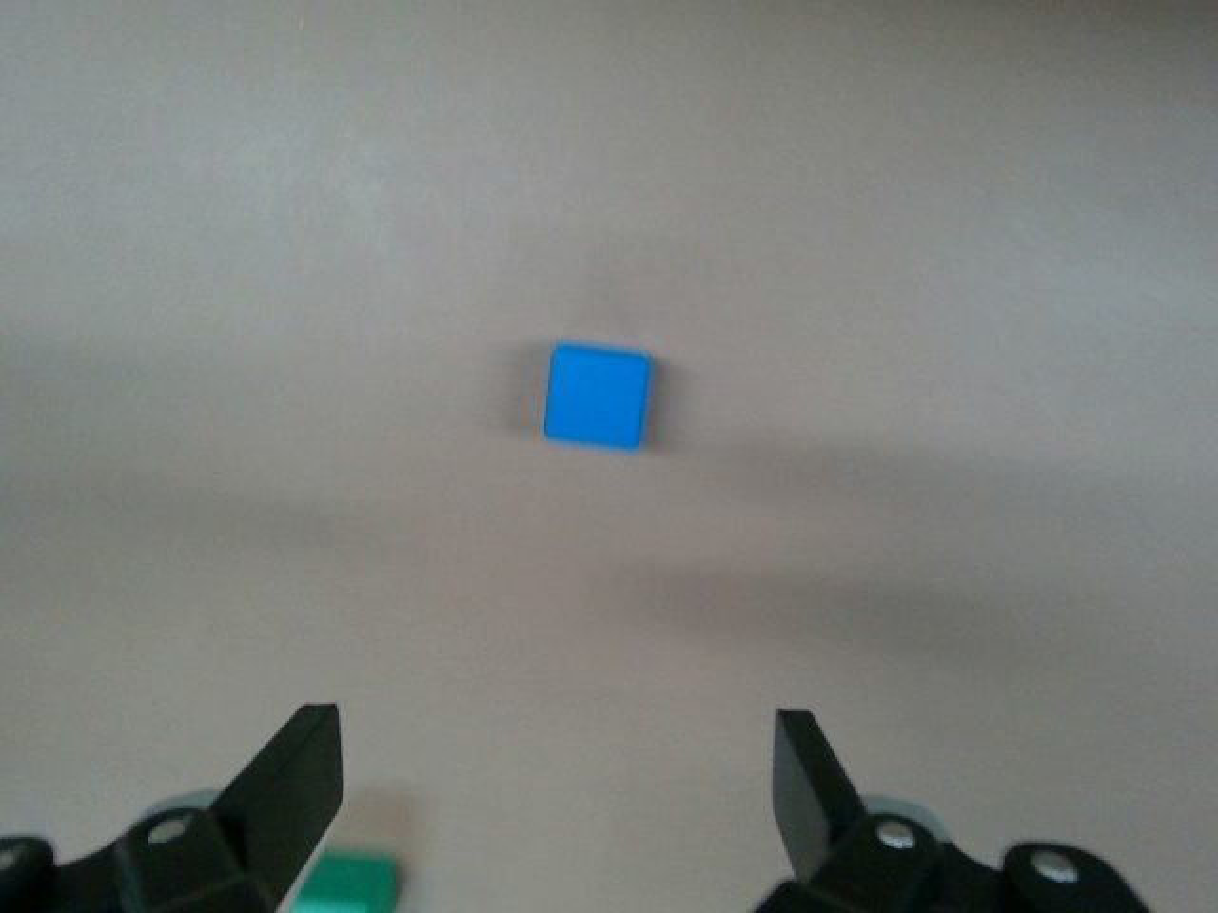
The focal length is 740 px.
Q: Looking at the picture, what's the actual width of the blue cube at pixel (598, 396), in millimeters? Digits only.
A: 50
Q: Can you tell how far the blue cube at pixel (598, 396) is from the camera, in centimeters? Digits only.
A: 36.9
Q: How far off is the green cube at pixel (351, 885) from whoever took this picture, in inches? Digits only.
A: 18.6
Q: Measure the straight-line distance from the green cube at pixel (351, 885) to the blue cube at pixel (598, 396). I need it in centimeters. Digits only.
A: 36.3
